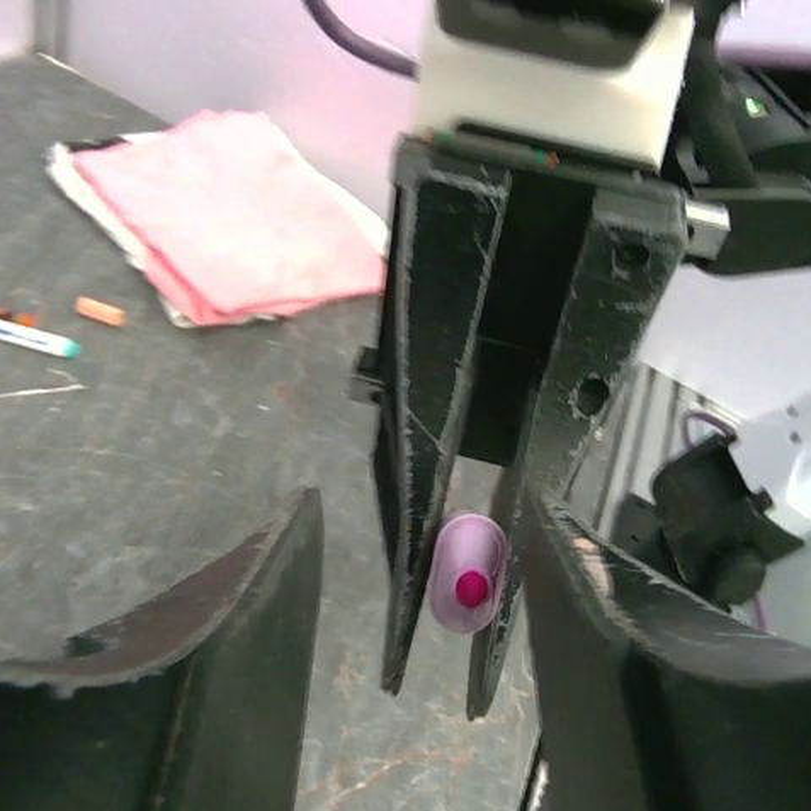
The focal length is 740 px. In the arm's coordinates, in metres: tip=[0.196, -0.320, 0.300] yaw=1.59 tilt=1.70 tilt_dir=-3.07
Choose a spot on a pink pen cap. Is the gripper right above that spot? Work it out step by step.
Pink pen cap: pixel (466, 570)
Where the gripper would land: below the image
Error right in the image ≈ 0.011 m
Error up in the image ≈ -0.012 m (as if seen from straight overhead; perspective puts the point's pixel above the landing spot)
Image right, in the arm's axes = (cos(yaw), sin(yaw)) = (cos(1.59), sin(1.59)) = (-0.019, 1.000)
Image up, in the arm's axes = (-sin(yaw), cos(yaw)) = (-1.000, -0.019)
Move = error right × image right + error up × image up = 0.011 × (-0.019, 1.000) + (-0.012) × (-1.000, -0.019) = (0.012, 0.011) m
New position = tip + move = (0.196, -0.320) + (0.012, 0.011) = (0.208, -0.309) m
Distance to move = √(0.012² + 0.011²) = 0.016 m
Lined up (within 0.02 m)? 0.016 < 0.02, so yes
